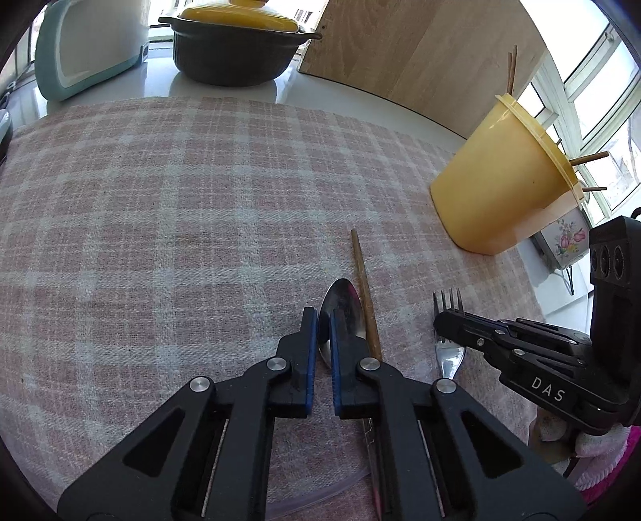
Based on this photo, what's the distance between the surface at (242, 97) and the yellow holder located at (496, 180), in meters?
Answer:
0.254
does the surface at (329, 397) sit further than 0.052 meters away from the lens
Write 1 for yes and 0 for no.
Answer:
1
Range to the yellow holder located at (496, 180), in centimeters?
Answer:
16.4
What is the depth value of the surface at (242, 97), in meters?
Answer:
0.209
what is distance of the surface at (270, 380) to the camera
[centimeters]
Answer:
6.9
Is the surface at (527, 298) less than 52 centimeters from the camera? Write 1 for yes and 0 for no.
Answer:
1
